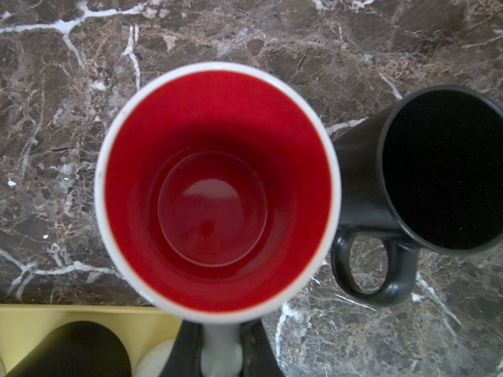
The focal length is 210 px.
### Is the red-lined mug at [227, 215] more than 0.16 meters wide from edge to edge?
no

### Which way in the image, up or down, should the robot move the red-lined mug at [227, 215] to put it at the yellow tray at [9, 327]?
down

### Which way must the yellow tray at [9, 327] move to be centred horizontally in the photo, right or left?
right

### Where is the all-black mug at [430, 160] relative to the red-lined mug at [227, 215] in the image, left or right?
right

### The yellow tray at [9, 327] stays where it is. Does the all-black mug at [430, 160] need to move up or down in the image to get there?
down

